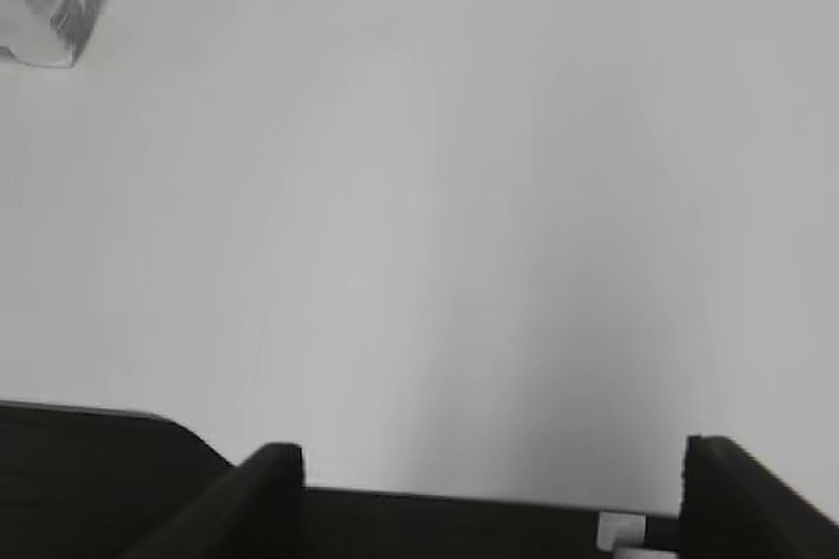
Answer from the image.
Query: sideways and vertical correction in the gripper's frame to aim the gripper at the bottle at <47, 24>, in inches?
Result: Go 7 in left and 2 in up.
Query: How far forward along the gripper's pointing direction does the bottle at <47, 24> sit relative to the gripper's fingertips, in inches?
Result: About 10 in, forward only.
